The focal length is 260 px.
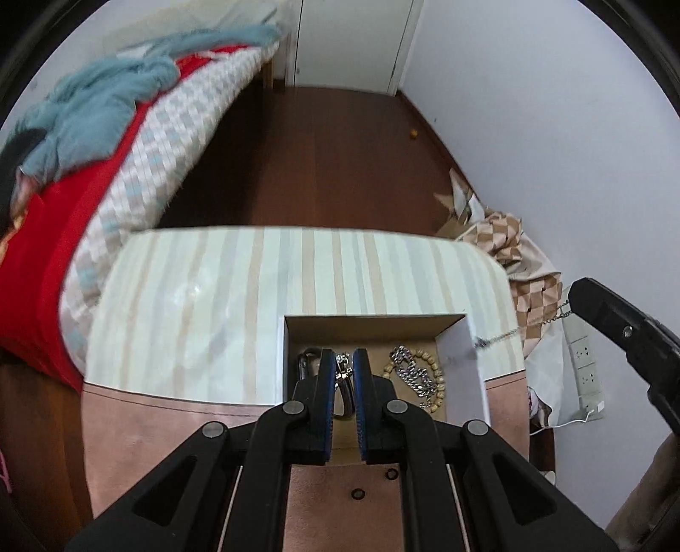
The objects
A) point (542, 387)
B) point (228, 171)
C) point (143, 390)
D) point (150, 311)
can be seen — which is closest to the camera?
point (143, 390)

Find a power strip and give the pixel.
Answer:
(587,365)

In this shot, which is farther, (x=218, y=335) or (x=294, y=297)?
(x=294, y=297)

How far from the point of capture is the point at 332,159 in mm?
1142

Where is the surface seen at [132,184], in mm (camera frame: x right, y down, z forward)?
(-371, -185, 324)

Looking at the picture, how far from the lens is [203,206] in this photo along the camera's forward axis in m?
0.892

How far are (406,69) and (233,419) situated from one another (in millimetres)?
2403

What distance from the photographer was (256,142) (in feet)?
3.742

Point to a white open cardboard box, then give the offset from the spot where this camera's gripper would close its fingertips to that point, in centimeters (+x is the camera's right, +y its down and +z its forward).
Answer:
[461,374], offset (12.2, 5.3, 10.4)

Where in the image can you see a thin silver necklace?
[345, 374]

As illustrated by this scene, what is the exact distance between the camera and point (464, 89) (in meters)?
0.968

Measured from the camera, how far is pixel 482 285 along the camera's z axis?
1.108 ft

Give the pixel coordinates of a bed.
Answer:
(106, 140)

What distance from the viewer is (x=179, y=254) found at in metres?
0.295

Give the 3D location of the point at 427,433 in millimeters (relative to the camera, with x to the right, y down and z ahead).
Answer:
(25, 42, 64)

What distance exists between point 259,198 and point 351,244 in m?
0.758

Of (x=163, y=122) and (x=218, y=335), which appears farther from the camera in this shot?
(x=163, y=122)

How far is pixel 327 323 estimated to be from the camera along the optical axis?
0.737ft

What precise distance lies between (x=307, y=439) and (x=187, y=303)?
26.4 cm

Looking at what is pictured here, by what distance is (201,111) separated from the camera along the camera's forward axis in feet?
1.594

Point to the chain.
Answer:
[502, 338]

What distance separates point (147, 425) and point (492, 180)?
131.8 cm

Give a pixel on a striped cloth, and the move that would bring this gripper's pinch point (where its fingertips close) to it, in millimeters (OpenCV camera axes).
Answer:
(255, 297), offset (-98, -24, 155)
